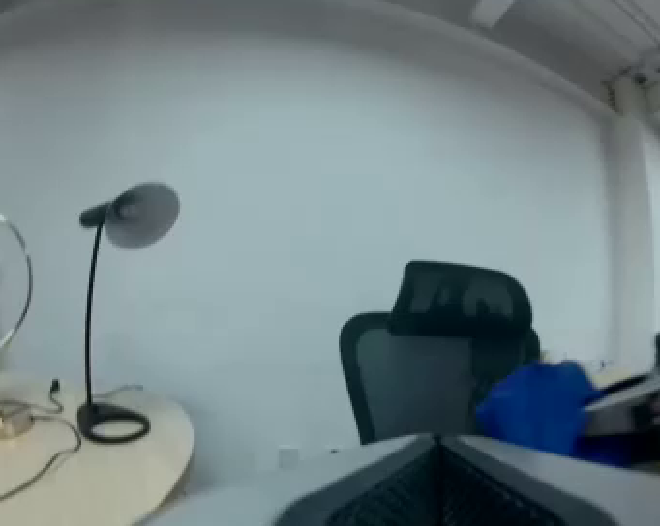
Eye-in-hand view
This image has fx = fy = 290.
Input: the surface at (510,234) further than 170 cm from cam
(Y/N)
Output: N
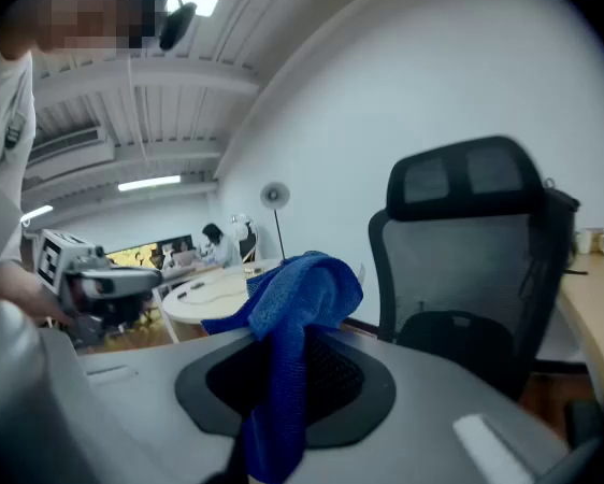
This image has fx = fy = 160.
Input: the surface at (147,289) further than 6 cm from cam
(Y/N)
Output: Y
